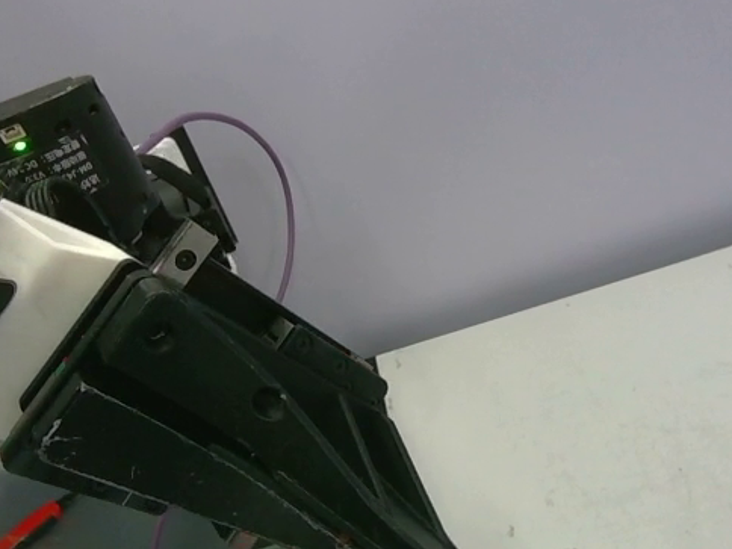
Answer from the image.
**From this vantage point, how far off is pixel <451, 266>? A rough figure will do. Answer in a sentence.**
From the lens, pixel <451, 266> is about 77cm away.

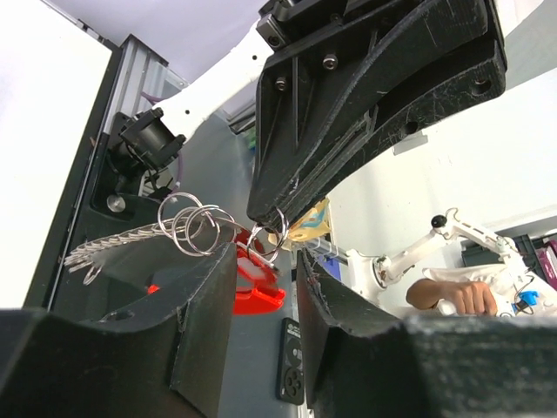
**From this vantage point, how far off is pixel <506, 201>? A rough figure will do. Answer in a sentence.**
From the lens, pixel <506, 201> is about 198cm away.

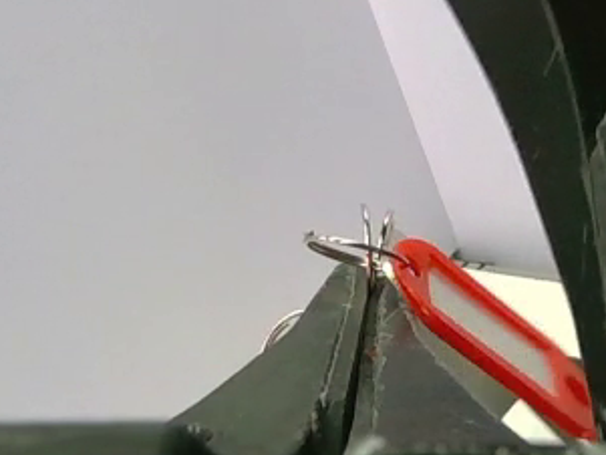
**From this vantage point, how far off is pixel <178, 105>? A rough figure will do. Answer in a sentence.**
From the lens, pixel <178, 105> is about 82cm away.

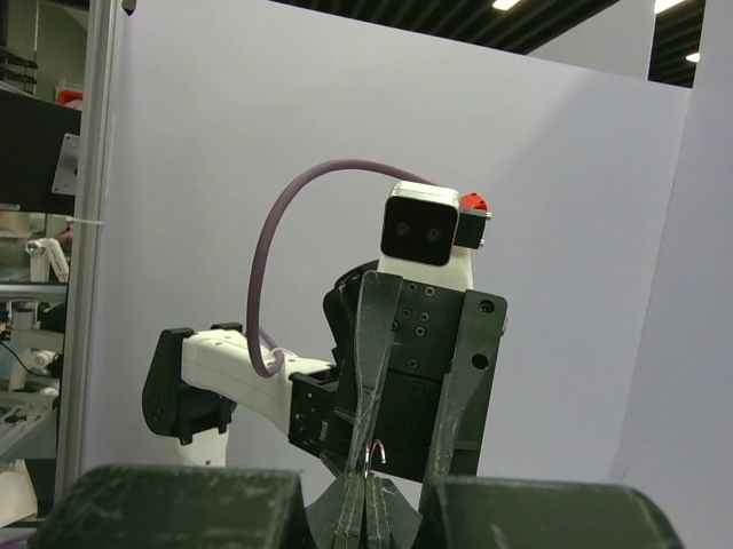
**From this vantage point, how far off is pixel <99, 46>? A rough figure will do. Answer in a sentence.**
From the lens, pixel <99, 46> is about 60cm away.

